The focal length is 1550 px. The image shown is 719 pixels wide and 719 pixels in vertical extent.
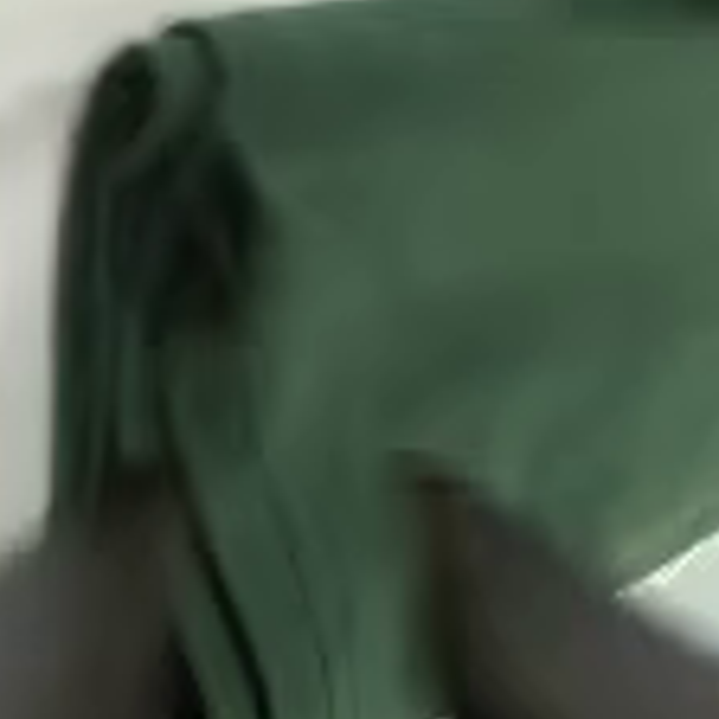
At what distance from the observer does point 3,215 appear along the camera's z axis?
0.656 feet

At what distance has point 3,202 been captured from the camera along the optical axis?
0.654 feet

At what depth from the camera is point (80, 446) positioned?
22.4 cm

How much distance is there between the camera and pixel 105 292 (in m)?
0.218

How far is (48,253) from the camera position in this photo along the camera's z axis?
0.682 ft

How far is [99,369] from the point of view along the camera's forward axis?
0.221 metres

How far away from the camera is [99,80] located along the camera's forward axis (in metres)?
0.206

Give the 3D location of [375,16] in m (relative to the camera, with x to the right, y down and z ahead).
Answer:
(0.003, -0.054, 0.240)

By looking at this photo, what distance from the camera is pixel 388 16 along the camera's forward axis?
243mm

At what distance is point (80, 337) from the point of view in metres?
0.218

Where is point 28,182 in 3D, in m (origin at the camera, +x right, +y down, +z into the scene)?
(-0.044, -0.023, 0.201)
